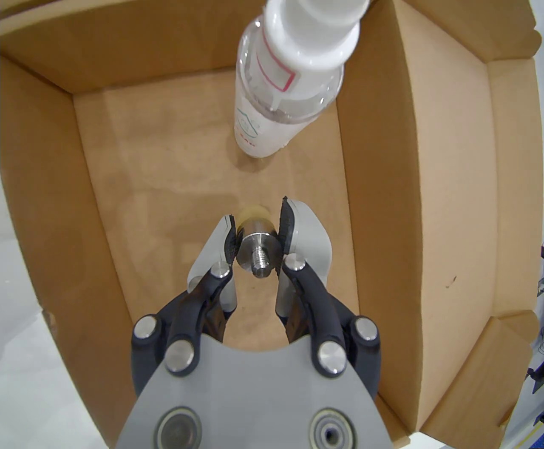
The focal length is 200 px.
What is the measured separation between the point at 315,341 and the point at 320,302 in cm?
1.5

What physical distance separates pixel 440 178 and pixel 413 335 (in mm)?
112

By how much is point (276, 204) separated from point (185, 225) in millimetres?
77

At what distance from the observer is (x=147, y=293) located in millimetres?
166

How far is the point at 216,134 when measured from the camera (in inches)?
6.24

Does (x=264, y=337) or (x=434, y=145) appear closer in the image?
(x=434, y=145)

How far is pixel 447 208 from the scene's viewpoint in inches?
5.41

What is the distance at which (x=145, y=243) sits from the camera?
161 millimetres

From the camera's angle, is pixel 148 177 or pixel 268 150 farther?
pixel 148 177

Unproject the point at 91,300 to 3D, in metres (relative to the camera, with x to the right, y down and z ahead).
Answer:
(-0.113, 0.055, 0.129)

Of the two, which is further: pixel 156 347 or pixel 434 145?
pixel 434 145

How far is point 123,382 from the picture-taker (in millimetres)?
140

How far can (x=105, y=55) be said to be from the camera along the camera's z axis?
11.4 centimetres

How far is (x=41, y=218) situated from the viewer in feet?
0.342

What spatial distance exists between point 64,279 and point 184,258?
0.074m

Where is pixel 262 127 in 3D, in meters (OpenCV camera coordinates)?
(-0.001, -0.041, 0.092)

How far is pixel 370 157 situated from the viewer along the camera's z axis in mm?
145

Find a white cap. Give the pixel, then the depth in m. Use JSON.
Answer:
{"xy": [312, 37], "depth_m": 0.048}
